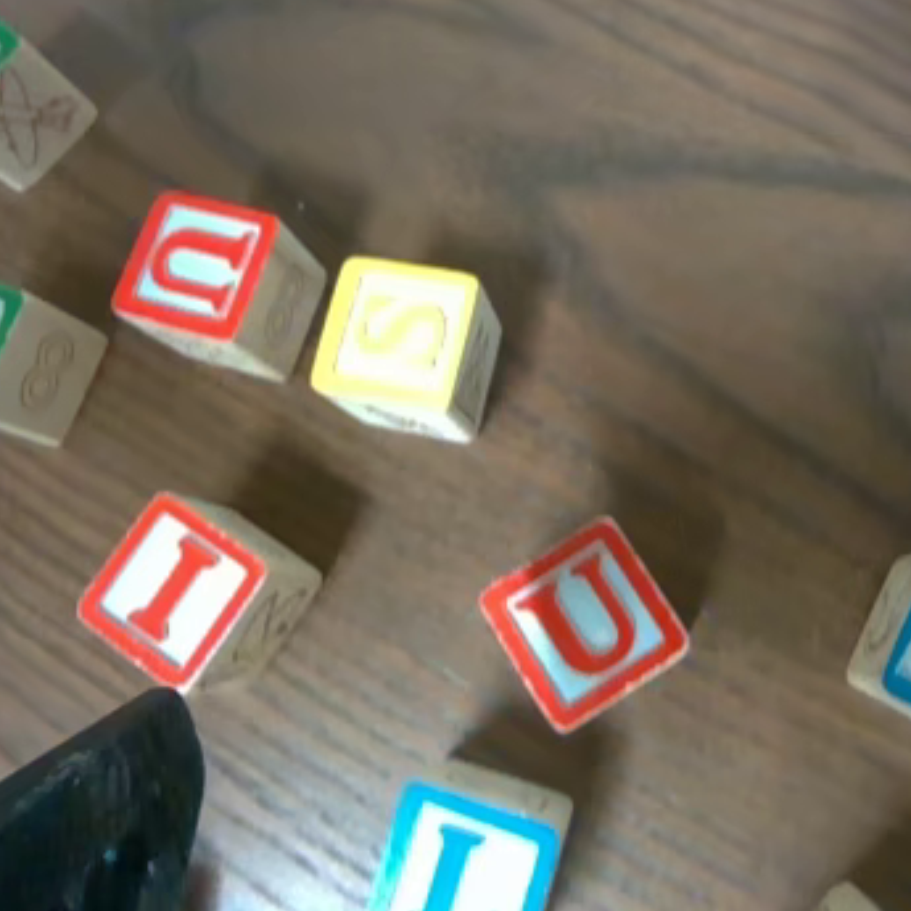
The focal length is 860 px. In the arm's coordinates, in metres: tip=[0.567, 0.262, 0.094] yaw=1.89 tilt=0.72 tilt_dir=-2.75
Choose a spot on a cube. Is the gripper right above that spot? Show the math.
Cube: pixel (587, 627)
Spot straight below the gripper: (609, 722)
Gap right in the image ≈ -0.003 m
Gap up in the image ≈ 0.017 m
Image right, in the arm's axes = (cos(yaw), sin(yaw)) = (cos(1.89), sin(1.89)) = (-0.314, 0.949)
Image up, in the arm's axes = (-sin(yaw), cos(yaw)) = (-0.949, -0.314)
Move = gap right * image right + gap up * image up = -0.003 * (-0.314, 0.949) + 0.017 * (-0.949, -0.314) = (-0.015, -0.008) m
Target = tip + move = (0.567, 0.262) + (-0.015, -0.008) = (0.552, 0.254) m
Length of the move = sqrt((-0.015)^2 + (-0.008)^2) = 0.017 m
Lined up (within 0.02 m)? 0.017 < 0.02, so yes
